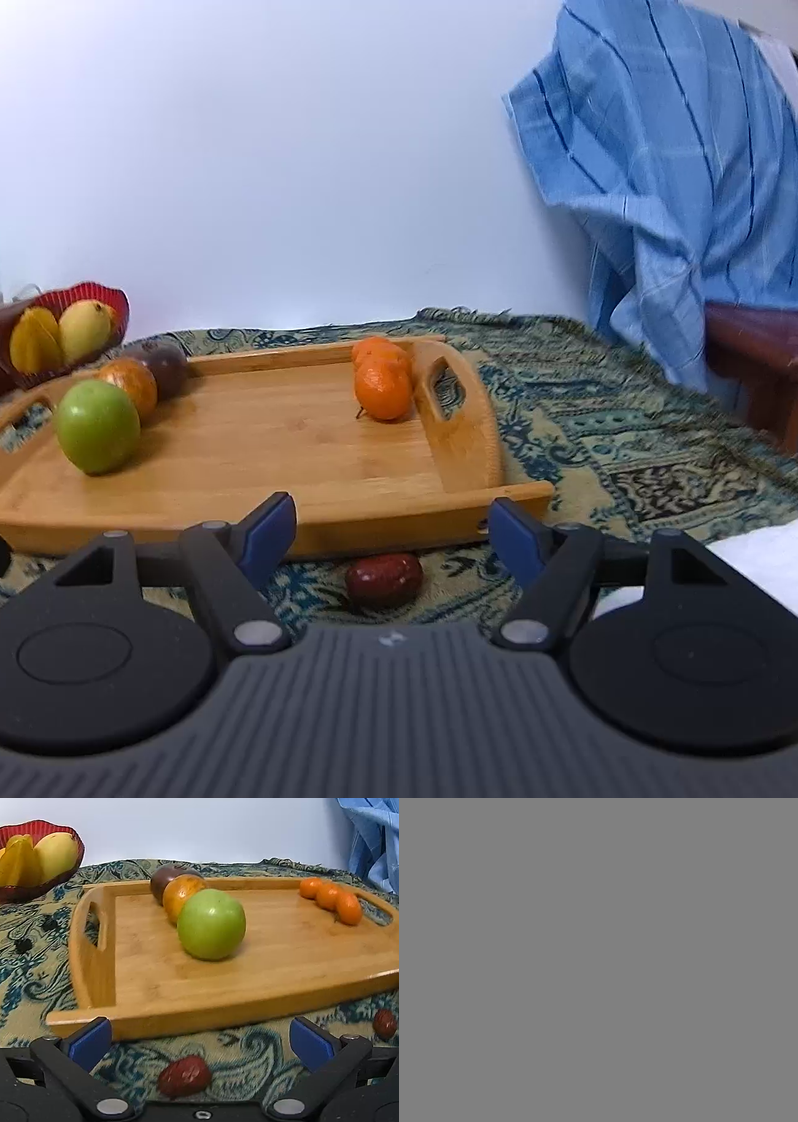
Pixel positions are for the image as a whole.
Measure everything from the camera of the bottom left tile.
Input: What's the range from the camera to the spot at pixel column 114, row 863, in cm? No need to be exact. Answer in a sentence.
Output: Seen from the camera, the spot at pixel column 114, row 863 lies at a depth of 49 centimeters.
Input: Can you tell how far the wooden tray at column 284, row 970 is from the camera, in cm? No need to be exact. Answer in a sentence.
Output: The distance from the camera to the wooden tray at column 284, row 970 is 26 centimeters.
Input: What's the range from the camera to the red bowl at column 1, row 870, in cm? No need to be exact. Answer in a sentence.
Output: From where the picture was taken, the red bowl at column 1, row 870 is about 38 centimeters away.
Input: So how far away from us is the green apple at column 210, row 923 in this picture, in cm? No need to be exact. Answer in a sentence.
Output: The camera's distance to the green apple at column 210, row 923 comes out to 24 centimeters.
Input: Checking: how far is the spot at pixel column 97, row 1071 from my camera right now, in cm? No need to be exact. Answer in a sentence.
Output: The z-distance from the camera to the spot at pixel column 97, row 1071 is 17 centimeters.
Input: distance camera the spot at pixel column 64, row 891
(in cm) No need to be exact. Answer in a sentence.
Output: The picture puts the spot at pixel column 64, row 891 at a depth of 41 centimeters.
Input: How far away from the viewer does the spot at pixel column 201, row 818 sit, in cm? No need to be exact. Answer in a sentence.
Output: The spot at pixel column 201, row 818 sits 70 centimeters from the camera.
